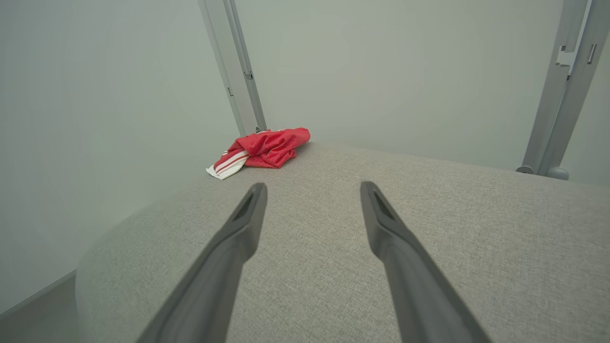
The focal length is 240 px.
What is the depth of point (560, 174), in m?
0.465
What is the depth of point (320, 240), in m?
0.257
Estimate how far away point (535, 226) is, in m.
0.223
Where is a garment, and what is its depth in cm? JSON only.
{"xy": [263, 149], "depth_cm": 44.7}
